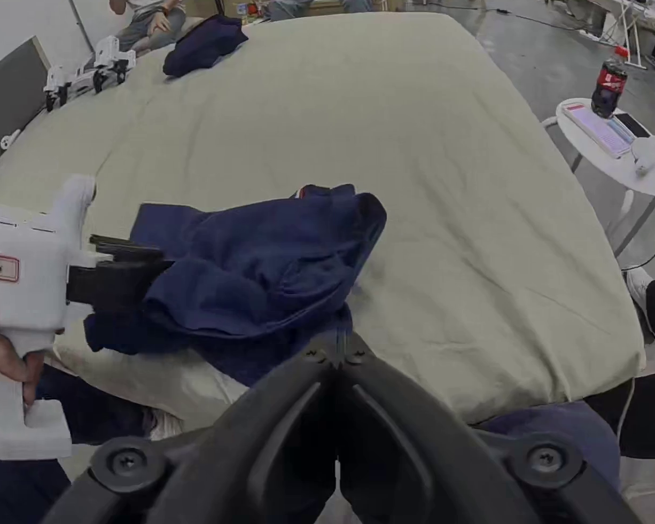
Estimate how far the surface at [544, 47] lies from the surface at [373, 17] in the physical scene.
(A) 189.2 centimetres
(B) 821.5 centimetres
(C) 503.6 centimetres
(D) 308.7 centimetres

(A) 189.2 centimetres

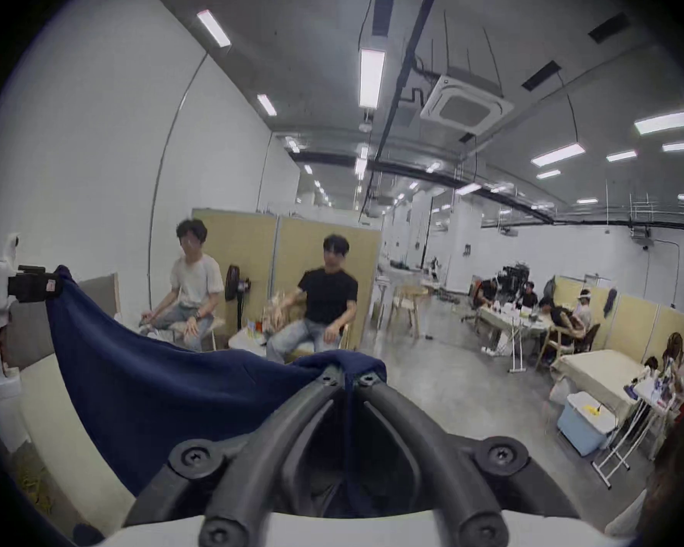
Estimate how far the surface at [326, 243] lies from the surface at [510, 172] in the physical scene.
(A) 432.4 centimetres
(B) 793.9 centimetres

(B) 793.9 centimetres

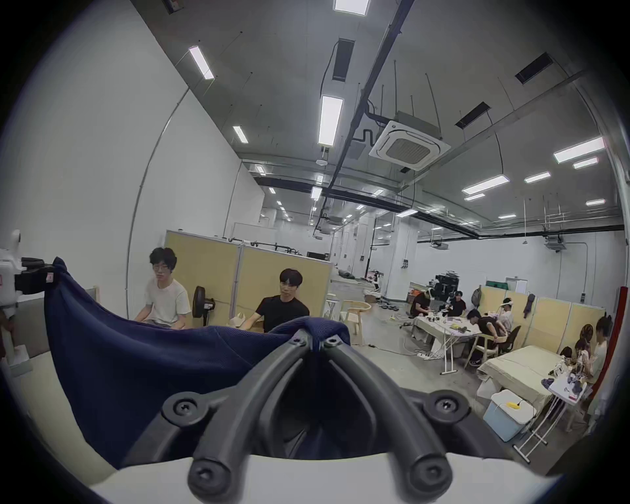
Estimate how far the surface at [293, 223] lies from the surface at [408, 115] in the physical scene.
(A) 543.4 centimetres
(B) 1570.0 centimetres
(C) 923.6 centimetres

(A) 543.4 centimetres

